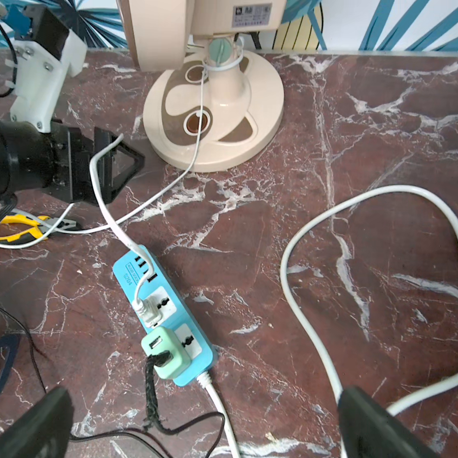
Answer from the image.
- camera-to-light-blue power strip distance: 34.0 centimeters
- lateral correction for the light-blue power strip: left
